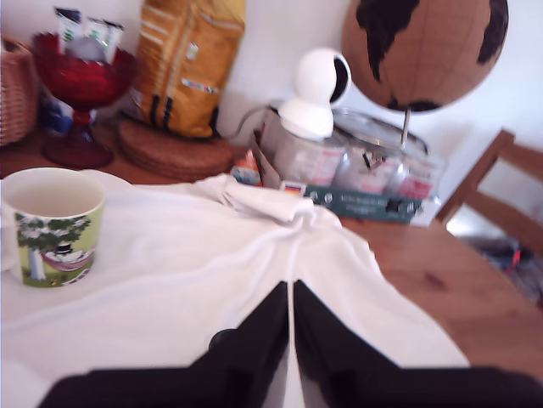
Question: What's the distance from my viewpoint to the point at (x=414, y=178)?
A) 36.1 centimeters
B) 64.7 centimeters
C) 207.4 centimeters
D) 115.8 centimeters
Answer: B

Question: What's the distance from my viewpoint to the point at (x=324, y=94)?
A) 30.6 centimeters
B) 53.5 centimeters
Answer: B

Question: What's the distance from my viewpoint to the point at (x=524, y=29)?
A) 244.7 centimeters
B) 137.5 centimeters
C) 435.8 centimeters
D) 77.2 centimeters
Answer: D

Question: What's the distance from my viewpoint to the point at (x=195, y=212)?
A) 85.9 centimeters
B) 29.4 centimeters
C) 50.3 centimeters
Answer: C

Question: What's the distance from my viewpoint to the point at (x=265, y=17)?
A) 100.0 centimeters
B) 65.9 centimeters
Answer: B

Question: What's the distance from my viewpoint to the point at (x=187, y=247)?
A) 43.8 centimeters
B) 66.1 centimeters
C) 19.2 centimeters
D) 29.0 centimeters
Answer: A

